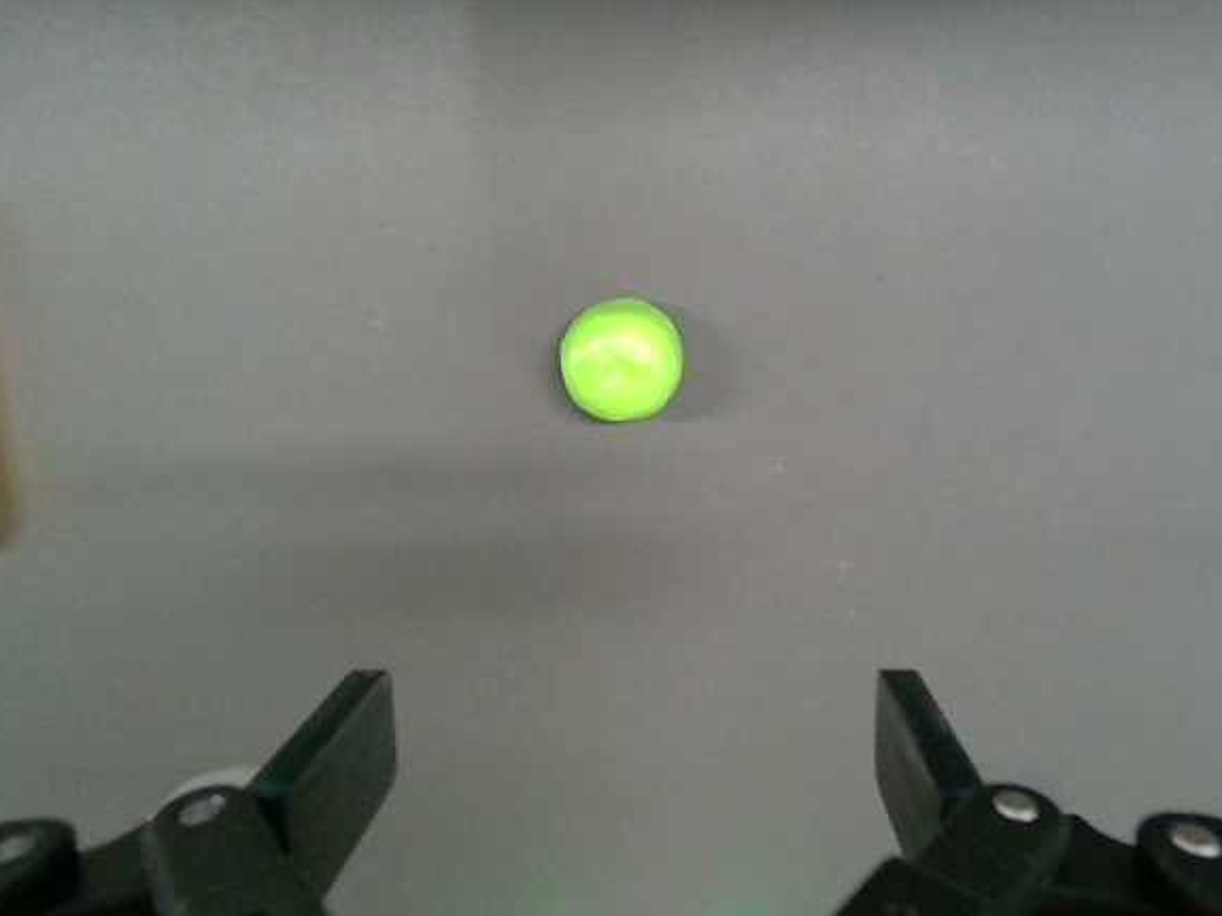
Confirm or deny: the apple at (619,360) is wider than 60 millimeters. yes
